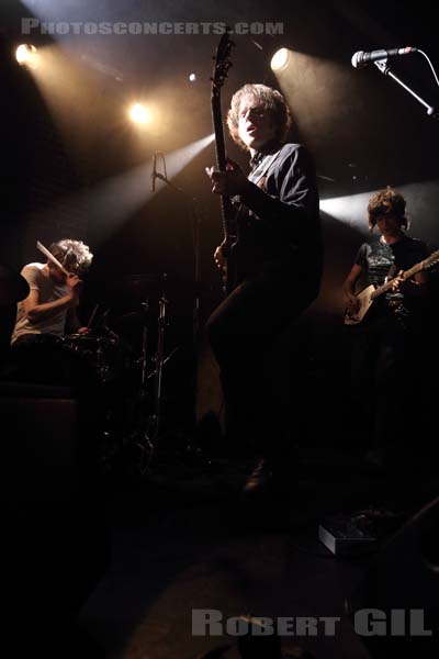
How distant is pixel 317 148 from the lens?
223 inches

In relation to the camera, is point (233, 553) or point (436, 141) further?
point (436, 141)

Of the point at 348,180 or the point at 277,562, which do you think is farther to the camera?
the point at 348,180

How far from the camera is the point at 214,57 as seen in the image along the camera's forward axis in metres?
2.29

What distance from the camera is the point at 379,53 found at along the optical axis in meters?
2.58

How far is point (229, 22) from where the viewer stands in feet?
14.0

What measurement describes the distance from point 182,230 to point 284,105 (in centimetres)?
352

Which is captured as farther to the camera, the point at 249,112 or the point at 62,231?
the point at 62,231

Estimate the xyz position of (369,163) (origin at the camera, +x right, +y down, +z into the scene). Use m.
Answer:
(2.09, -2.32, 5.75)

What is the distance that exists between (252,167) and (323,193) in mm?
4117

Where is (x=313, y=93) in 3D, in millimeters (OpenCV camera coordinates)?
(1132, -2841, 4965)

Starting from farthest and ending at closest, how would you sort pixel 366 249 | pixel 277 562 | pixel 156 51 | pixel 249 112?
pixel 156 51 > pixel 366 249 > pixel 249 112 > pixel 277 562

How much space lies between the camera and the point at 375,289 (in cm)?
366

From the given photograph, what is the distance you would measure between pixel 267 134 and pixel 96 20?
3.40m

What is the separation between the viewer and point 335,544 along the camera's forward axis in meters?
1.60

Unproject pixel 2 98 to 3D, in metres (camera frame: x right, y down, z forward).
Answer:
(-2.45, -2.61, 4.64)

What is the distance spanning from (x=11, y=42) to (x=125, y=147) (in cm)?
164

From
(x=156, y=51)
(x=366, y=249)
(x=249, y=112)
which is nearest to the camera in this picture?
(x=249, y=112)

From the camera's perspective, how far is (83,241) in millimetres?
5242

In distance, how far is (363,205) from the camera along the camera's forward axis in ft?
19.9

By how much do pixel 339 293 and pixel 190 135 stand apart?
3.10 meters

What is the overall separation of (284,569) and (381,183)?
19.0ft

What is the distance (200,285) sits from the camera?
12.1ft
